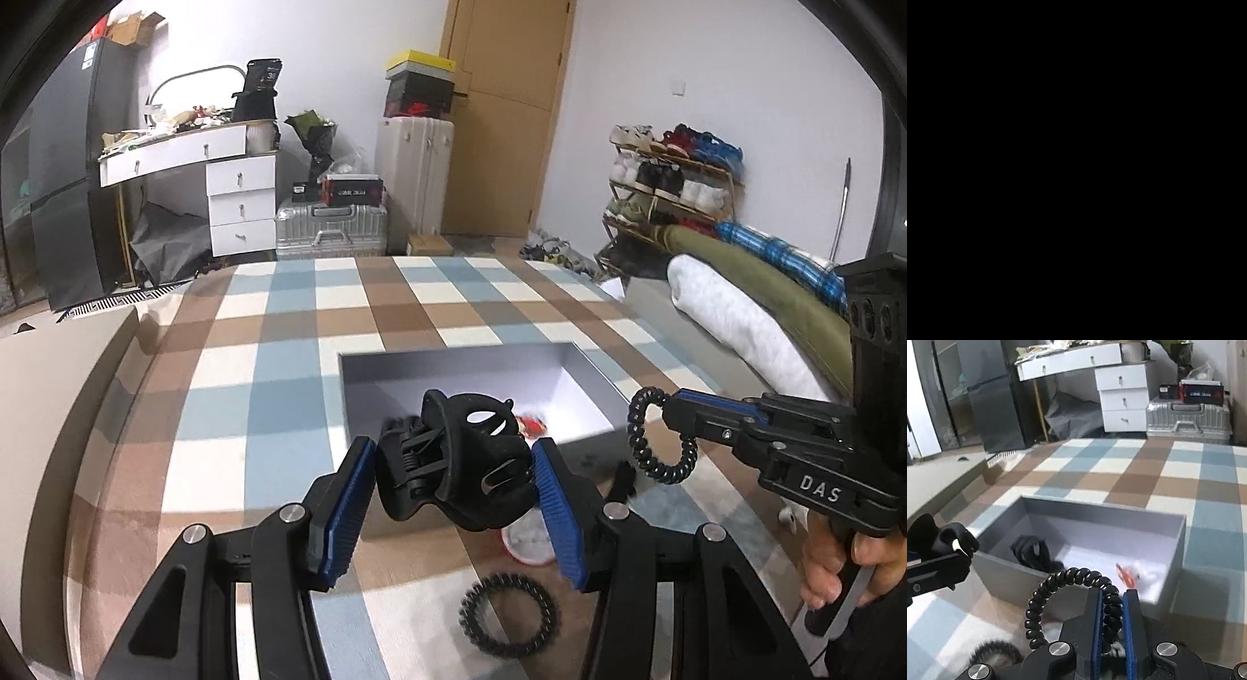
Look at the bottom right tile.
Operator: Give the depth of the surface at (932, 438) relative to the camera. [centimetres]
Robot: It's roughly 265.8 cm from the lens.
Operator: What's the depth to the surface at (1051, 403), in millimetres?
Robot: It's 2069 mm away.
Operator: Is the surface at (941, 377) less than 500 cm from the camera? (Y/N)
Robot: Y
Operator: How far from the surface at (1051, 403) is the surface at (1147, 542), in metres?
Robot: My estimate is 2.061 m.
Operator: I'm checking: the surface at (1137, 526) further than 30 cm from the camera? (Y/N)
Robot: N
